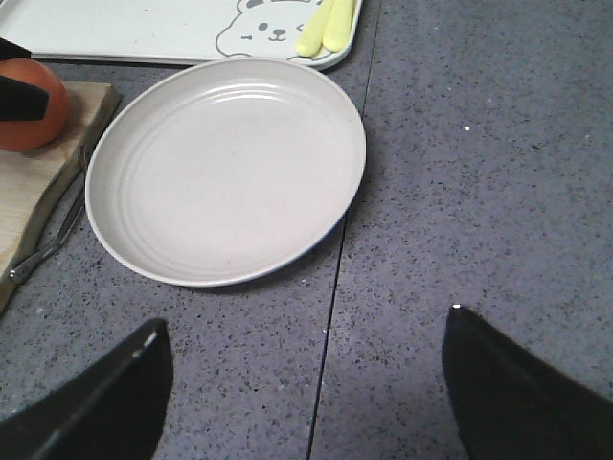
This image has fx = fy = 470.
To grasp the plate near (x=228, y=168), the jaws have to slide left.
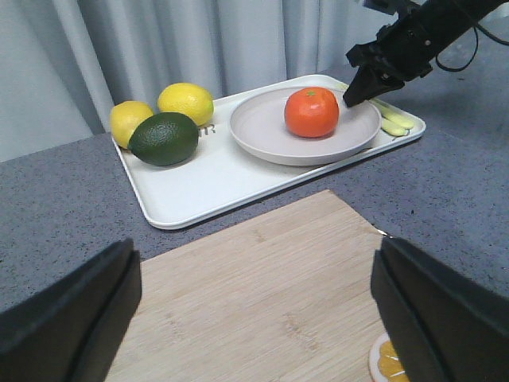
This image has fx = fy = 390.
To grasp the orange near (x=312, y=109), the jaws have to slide right.
